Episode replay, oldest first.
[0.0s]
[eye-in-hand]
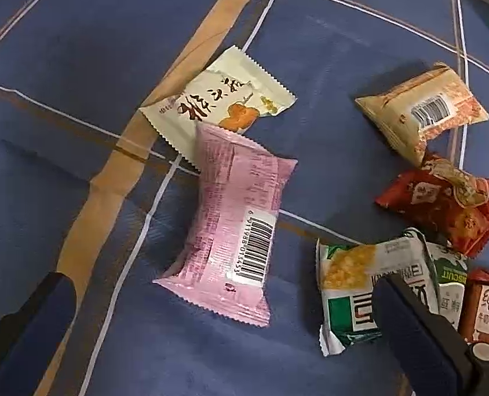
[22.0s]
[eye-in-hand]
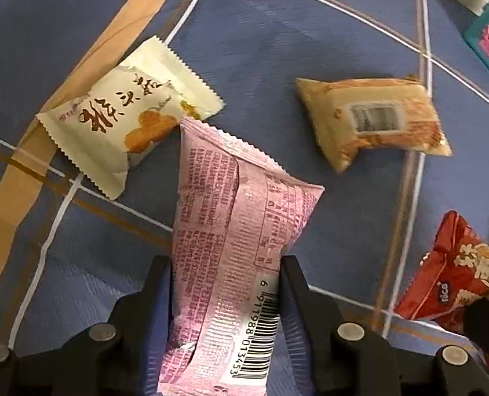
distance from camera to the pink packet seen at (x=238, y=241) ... 0.111 m
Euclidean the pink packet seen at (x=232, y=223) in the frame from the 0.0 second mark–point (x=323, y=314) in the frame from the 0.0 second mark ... 0.081 m
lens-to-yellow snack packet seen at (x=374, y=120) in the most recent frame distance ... 0.197 m
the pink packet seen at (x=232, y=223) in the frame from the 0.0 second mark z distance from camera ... 0.184 m
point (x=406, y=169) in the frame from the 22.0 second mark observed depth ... 0.233 m
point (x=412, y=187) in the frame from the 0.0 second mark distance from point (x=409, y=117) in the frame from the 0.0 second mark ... 0.048 m
